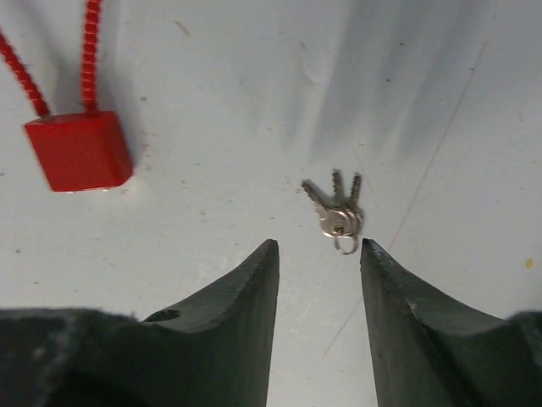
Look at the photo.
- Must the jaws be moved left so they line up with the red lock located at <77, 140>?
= Yes
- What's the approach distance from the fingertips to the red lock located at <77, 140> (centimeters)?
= 3.4
